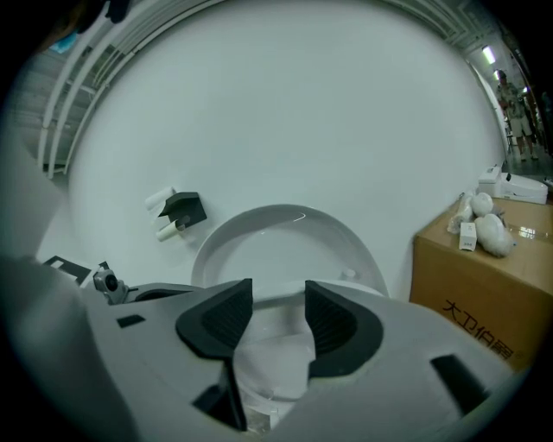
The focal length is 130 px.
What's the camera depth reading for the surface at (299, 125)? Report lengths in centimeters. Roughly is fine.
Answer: 36
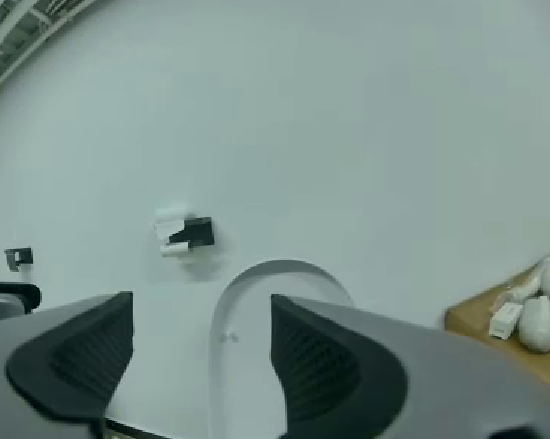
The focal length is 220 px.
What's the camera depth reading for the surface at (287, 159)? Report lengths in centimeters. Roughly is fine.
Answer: 72
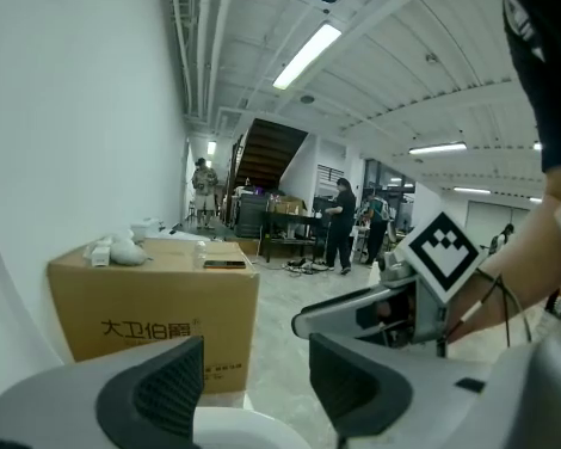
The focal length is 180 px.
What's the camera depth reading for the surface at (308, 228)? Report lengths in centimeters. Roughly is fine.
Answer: 376
